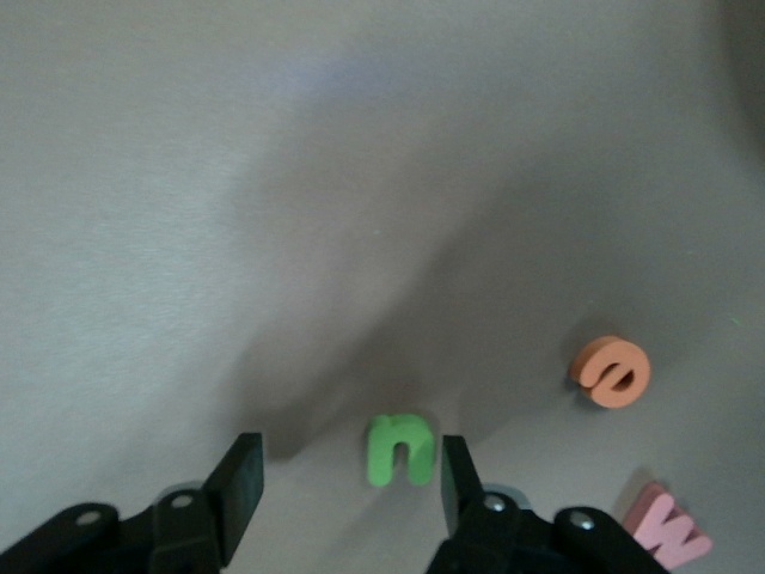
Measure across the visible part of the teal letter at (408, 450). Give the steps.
Physical size ≈ 2.4 cm
Edge pixels: (368, 450), (434, 450)
Apparent size = 434 − 368 = 66 px
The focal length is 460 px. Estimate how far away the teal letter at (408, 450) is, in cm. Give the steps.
Depth = focal length × physical size / apparent size = 460 × 2.4 / 66 = 16.7 cm
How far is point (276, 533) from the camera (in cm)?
17.1
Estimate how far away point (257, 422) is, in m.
0.16
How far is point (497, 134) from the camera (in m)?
0.15
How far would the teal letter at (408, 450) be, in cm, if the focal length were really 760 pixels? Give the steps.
Depth = focal length × physical size / apparent size = 760 × 2.4 / 66 = 27.6 cm
